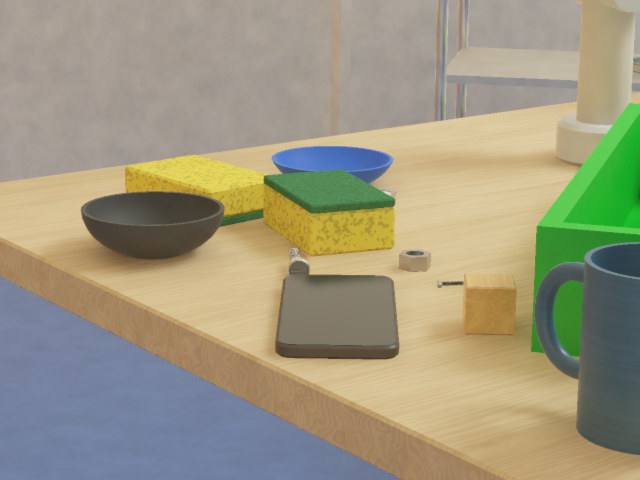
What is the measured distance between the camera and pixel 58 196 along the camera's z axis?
1373 millimetres

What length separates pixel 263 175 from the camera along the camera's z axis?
1.322 metres

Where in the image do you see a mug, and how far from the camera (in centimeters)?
(600, 343), 86.9 centimeters

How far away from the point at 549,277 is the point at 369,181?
1.583 feet

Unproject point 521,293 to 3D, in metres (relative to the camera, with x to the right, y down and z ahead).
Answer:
(0.129, 0.034, 1.133)

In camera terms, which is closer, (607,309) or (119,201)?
(607,309)

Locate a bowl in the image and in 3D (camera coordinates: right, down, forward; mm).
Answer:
(152, 213), at (-119, -19, 1258)

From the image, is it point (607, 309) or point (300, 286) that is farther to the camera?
point (300, 286)

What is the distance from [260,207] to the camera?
1.309 m

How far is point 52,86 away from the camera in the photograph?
4.391 metres

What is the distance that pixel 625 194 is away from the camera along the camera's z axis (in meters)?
1.290

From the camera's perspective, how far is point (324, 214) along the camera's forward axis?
120.7 centimetres

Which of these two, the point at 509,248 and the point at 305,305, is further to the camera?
the point at 509,248

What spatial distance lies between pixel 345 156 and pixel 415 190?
8.0 cm

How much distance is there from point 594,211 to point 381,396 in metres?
0.258

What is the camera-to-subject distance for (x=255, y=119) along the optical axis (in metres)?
4.311

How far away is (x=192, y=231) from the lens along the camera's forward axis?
1.180m

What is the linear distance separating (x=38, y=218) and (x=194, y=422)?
1846 millimetres

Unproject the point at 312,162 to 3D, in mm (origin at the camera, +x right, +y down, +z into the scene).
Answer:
(-6, -63, 1451)
